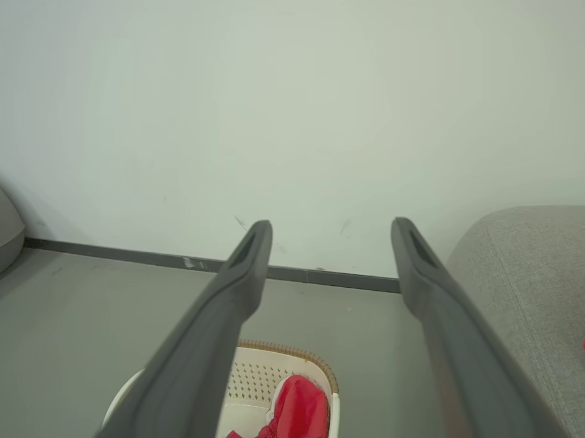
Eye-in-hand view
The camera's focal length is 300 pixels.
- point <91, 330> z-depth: 74.5 cm
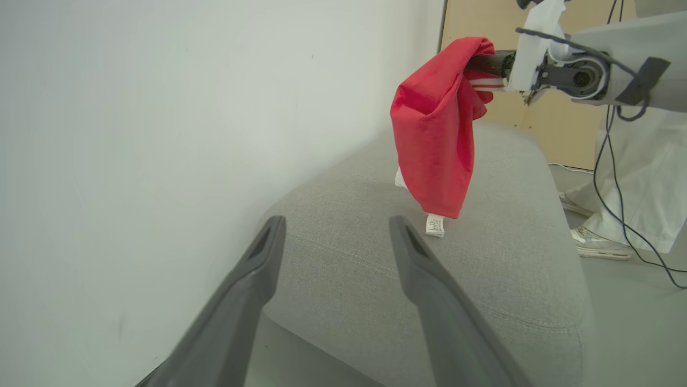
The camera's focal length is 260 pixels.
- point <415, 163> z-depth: 32.1 cm
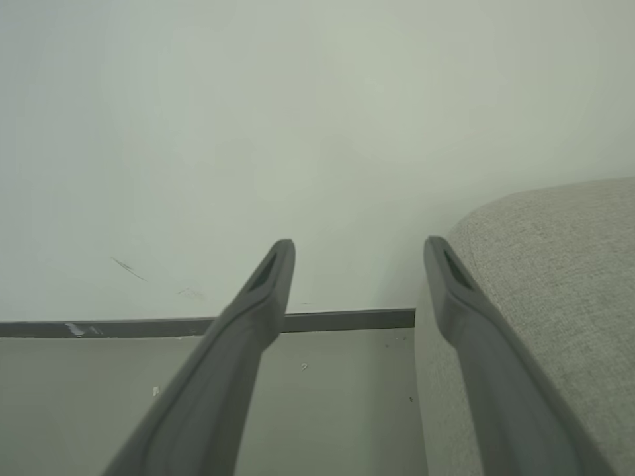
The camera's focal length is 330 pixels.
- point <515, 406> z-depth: 5.5 cm
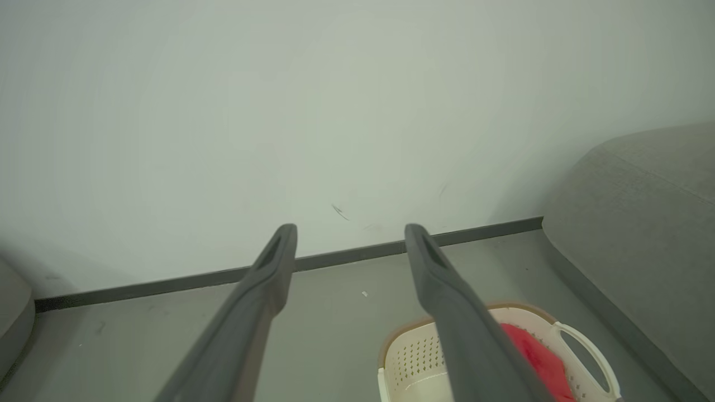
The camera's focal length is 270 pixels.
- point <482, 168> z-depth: 63.3 cm
